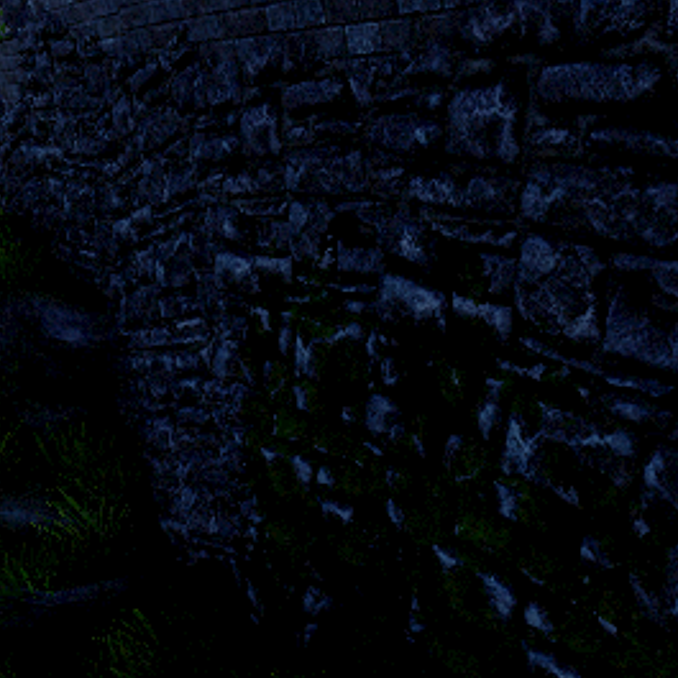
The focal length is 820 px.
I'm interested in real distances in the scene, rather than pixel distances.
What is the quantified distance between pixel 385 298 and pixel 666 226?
2.12 meters

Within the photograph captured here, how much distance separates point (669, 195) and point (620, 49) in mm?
630

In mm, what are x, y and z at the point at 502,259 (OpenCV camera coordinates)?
(823, -394, 3933)

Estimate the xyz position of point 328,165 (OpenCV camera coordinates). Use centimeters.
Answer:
(-3, -111, 523)

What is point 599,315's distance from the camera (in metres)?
3.47

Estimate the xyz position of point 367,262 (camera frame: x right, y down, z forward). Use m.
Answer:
(0.21, -0.48, 5.06)

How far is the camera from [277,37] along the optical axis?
548 centimetres

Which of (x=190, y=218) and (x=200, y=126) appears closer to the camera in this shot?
(x=200, y=126)

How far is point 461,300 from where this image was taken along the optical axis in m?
4.26

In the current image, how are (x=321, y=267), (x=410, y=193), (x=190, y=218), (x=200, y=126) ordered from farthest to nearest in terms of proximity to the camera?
(x=190, y=218)
(x=200, y=126)
(x=321, y=267)
(x=410, y=193)

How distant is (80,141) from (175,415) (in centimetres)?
346

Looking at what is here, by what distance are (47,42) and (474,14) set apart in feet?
24.3

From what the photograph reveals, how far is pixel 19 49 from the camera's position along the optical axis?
35.3 ft

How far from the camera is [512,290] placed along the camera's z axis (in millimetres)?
3977

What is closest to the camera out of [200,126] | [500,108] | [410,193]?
[500,108]

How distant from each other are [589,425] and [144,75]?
5588 mm

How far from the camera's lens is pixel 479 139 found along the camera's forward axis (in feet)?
12.9

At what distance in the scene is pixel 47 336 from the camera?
9.82 metres

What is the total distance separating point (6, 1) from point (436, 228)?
10313 millimetres

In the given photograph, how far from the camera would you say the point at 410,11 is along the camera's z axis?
4.25 m

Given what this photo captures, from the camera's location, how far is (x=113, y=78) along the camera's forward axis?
8276mm

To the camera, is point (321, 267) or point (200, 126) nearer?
point (321, 267)
